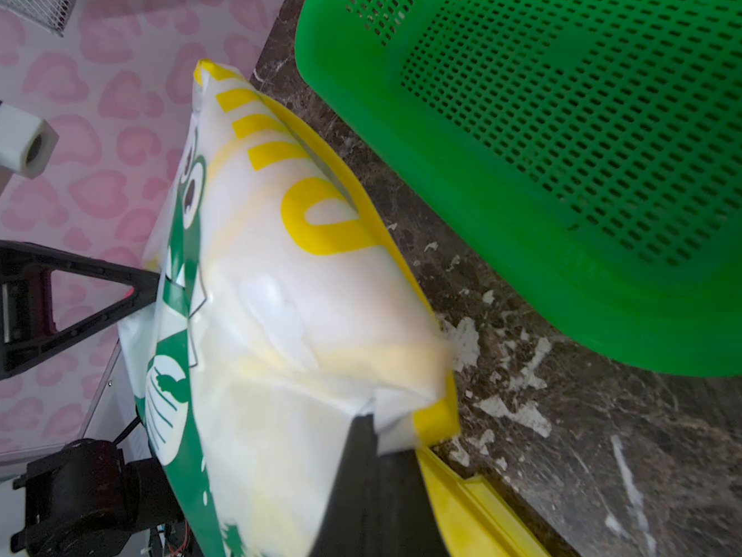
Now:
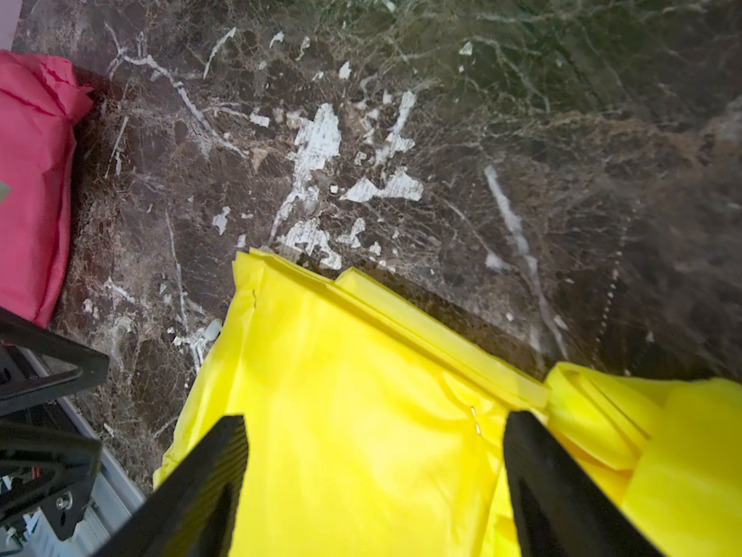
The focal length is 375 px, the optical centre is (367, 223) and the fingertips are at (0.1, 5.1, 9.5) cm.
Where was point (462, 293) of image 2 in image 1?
[580, 540]
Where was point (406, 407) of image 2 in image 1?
out of view
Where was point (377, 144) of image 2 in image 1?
[511, 372]
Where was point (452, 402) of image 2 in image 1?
out of view
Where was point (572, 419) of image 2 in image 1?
out of view
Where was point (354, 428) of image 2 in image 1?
out of view
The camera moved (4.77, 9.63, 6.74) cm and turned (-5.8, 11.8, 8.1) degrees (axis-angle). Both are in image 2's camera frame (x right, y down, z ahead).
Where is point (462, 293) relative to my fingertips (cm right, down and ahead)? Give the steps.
Same point in image 1: (580, 540)
Lens distortion: small, but non-square pixels can throw off triangulation
Estimated depth ≈ 18.1 cm
Right of the camera ≈ 4.6 cm
Down from the camera ≈ 3.2 cm
From the fingertips = (right, down, depth) - fingertips = (4.6, 3.2, 18.1) - (0.1, 5.1, 9.5) = (4.5, -1.9, 8.6) cm
Between the fingers? no
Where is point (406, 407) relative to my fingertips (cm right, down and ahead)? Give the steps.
Same point in image 1: out of view, so can't triangulate
Estimated depth ≈ 17.4 cm
Right of the camera ≈ 1.8 cm
Down from the camera ≈ 7.9 cm
From the fingertips = (right, down, depth) - fingertips = (1.8, 7.9, 17.4) - (0.1, 5.1, 9.5) = (1.7, 2.8, 7.9) cm
Between the fingers? no
